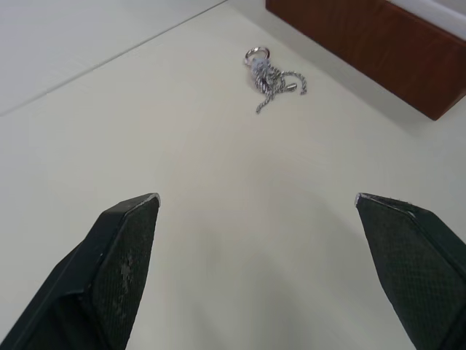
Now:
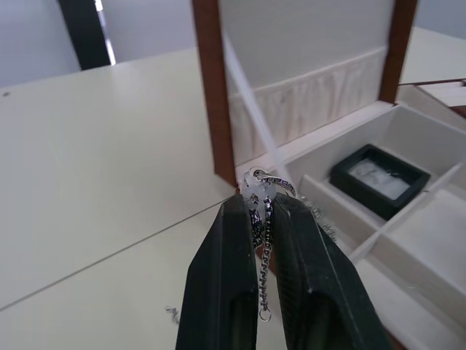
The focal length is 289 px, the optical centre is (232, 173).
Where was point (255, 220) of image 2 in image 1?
on the gripper
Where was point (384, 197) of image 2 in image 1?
out of view
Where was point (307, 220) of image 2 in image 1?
on the gripper
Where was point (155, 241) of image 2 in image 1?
[184, 32]
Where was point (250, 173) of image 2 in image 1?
moved
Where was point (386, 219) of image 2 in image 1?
out of view
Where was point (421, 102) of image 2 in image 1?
out of view
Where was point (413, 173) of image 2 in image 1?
out of view
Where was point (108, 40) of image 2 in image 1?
out of view
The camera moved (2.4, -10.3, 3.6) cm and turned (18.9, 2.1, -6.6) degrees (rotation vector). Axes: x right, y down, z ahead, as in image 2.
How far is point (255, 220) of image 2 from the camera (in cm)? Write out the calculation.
Same point in image 1: it moves with the camera, so can't triangulate
Estimated depth ≈ 9.4 cm
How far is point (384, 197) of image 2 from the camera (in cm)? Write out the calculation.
Same point in image 1: out of view, so can't triangulate
Estimated depth ≈ 25.7 cm
